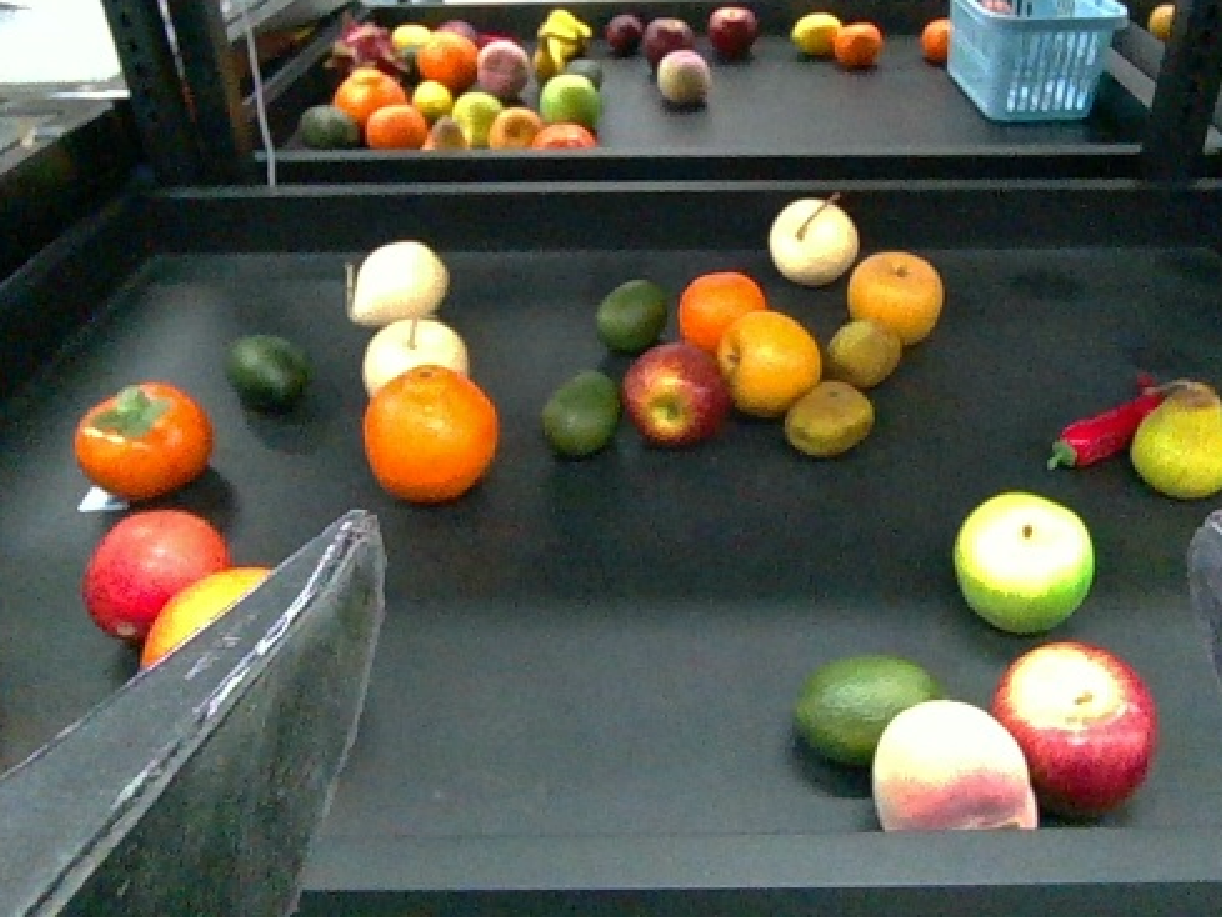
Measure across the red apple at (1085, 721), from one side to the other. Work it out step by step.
Physical span ≈ 7.2 cm
Edges: (1025, 754), (1146, 689)
Apparent span = √((1146 - 1025)² + (754 - 689)²) = 137 px
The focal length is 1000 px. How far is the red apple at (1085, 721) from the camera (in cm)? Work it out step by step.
Depth = focal length × physical span / apparent span = 1000 × 7.2 / 137 = 52.6 cm
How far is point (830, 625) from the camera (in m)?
0.627
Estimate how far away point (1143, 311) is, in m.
0.960
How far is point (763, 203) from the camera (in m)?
1.051
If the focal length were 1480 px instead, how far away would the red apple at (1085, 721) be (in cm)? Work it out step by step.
Depth = focal length × physical span / apparent span = 1480 × 7.2 / 137 = 77.8 cm
